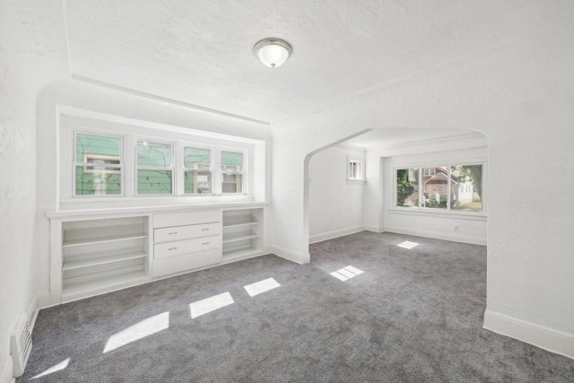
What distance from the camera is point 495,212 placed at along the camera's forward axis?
2.23m

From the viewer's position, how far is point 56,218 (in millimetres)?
2738

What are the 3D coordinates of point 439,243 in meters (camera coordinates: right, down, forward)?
(3.72, 1.27, 5.73)

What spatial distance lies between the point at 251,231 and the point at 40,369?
3.49 metres

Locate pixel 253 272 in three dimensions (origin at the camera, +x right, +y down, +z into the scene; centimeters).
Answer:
(-55, 132, 381)

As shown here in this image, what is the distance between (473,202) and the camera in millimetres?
5914

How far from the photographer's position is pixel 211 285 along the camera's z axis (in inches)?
130

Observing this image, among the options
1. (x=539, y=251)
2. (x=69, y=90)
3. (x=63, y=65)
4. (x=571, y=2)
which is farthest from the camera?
(x=69, y=90)

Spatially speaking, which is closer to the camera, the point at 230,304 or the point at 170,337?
the point at 170,337

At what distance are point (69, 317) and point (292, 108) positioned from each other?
3.85 meters

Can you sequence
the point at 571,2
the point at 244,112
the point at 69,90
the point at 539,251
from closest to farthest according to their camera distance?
the point at 571,2, the point at 539,251, the point at 69,90, the point at 244,112

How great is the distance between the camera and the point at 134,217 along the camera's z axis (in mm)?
3672

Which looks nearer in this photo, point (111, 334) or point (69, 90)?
point (111, 334)

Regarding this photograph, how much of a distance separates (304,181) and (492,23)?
299 centimetres

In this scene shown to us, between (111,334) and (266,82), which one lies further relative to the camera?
(266,82)

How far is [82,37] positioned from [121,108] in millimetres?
1334

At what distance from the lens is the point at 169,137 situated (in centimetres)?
412

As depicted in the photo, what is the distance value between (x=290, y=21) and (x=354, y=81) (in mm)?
1278

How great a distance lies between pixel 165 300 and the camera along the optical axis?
2.89 metres

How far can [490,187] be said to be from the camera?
7.41 ft

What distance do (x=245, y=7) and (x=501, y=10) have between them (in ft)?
6.13

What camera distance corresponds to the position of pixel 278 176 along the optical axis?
4773 mm

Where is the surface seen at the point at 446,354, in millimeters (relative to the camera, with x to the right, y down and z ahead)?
(1320, 1353, 1940)
